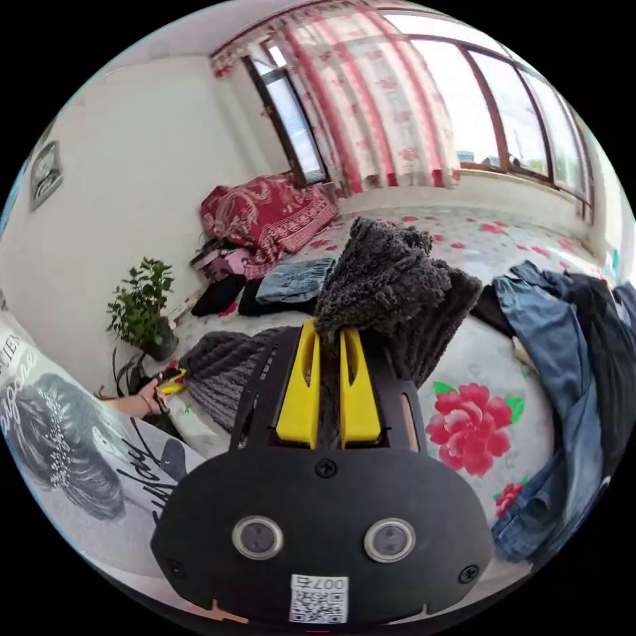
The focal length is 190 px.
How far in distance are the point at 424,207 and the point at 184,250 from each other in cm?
219.3

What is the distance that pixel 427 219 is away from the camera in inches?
49.64

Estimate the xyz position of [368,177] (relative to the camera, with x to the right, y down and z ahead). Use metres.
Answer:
(0.466, -1.425, 1.418)

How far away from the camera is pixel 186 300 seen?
1.289 metres

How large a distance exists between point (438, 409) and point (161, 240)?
182.3cm

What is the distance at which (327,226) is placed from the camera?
1.721 meters

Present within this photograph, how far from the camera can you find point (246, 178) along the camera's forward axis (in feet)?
4.960

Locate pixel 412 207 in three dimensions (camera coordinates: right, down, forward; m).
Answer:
(0.916, -1.167, 1.480)

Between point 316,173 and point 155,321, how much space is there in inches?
71.90

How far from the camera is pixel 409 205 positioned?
58.37 inches

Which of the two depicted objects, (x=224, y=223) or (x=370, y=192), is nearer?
(x=224, y=223)

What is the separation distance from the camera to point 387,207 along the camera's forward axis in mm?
1584

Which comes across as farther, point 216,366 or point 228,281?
point 228,281

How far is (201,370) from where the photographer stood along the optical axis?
61.3cm

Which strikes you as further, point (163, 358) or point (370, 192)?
point (370, 192)

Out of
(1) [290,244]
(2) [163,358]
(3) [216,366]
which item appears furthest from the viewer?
(1) [290,244]

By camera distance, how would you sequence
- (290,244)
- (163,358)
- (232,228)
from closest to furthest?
(163,358), (232,228), (290,244)

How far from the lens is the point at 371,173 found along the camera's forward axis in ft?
4.550

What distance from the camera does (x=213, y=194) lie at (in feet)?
3.972

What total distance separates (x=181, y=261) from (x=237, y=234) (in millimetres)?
540

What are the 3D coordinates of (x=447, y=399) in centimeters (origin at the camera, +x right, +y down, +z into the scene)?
(31.4, 18.2, 37.2)

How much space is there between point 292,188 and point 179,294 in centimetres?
133.1

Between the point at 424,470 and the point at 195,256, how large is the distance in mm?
1720
